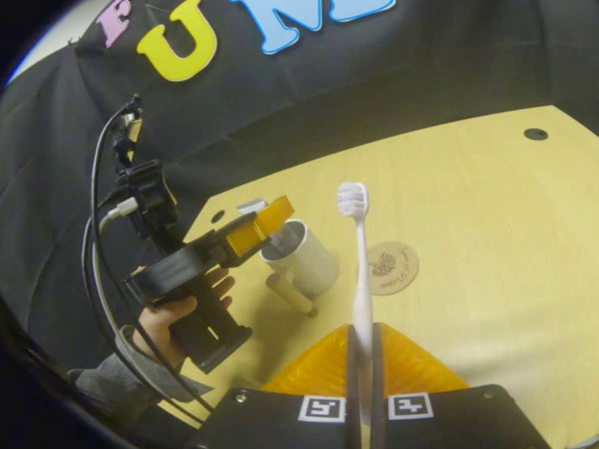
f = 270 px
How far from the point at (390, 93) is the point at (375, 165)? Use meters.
0.215
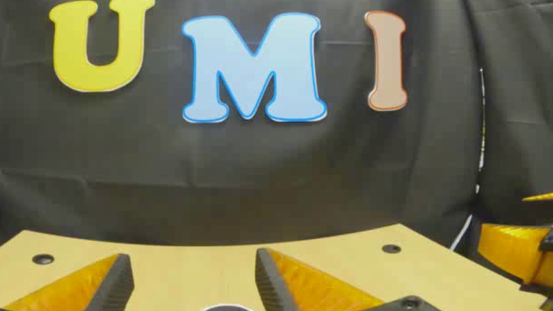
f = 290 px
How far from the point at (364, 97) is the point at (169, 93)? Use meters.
0.532
